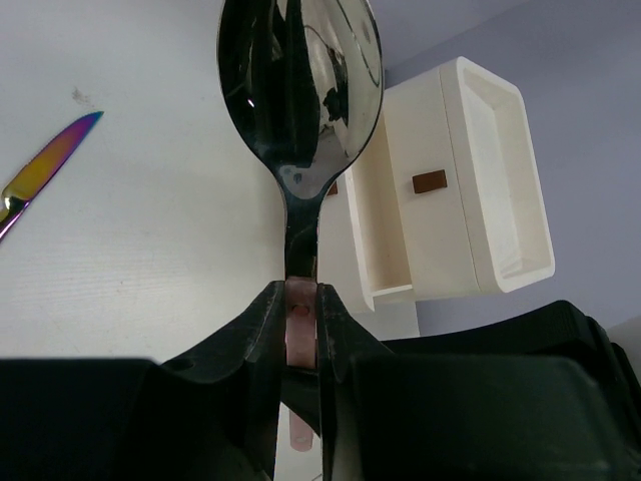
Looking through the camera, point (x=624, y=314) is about 62.8 cm away.
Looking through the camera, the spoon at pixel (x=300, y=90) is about 12.2 cm away.
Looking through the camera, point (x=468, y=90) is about 48.7 cm away.
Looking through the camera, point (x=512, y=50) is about 74.1 cm away.
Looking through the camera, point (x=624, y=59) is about 63.4 cm away.
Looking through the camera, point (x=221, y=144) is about 47.3 cm away.
